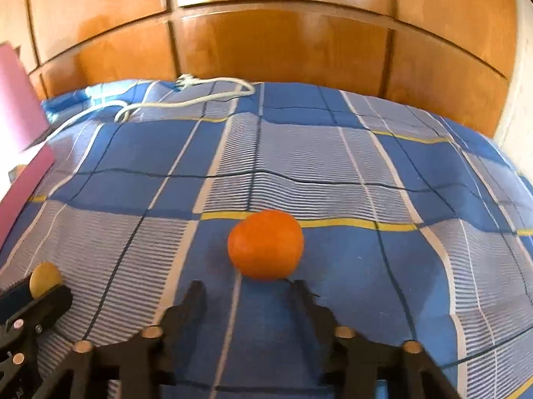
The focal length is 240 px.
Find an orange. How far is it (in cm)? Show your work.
Location: (266, 243)
Endpoints: (228, 244), (303, 244)
Size in pixels = 303 - 228 = 75 px
Actual size ≈ 3.8 cm
Depth = focal length × actual size / size in pixels = 240 × 3.8 / 75 = 12.2 cm
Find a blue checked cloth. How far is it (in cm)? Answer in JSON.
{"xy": [430, 243], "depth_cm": 13.6}
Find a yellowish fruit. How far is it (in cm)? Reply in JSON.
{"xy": [46, 276], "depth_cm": 11.0}
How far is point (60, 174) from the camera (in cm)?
21.9
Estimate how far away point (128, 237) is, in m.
0.155
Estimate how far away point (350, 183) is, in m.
0.186
